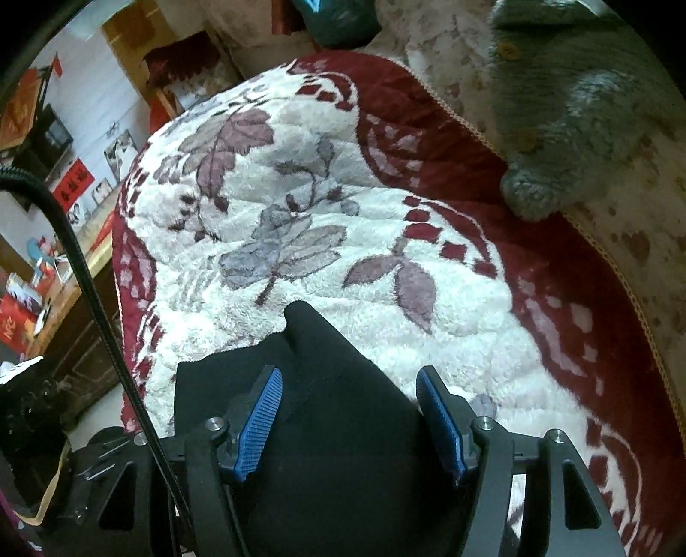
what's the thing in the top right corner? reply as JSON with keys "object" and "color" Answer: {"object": "fuzzy plush-looking item", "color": "grey"}
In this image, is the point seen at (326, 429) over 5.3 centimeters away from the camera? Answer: Yes
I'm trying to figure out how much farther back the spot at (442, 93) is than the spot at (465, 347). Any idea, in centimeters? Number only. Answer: 10.3
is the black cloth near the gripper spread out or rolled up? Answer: It's spread out, with a raised fold at its top edge.
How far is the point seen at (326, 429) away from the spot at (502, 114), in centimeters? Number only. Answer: 32.1
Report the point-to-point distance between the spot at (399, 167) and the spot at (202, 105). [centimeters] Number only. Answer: 42.7
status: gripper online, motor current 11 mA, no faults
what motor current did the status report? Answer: 11 mA
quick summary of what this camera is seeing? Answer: A gripper with blue-padded fingers is over a black cloth on a red and white leaf-patterned blanket, with a fuzzy grey item at the upper right and a cluttered room at the left.
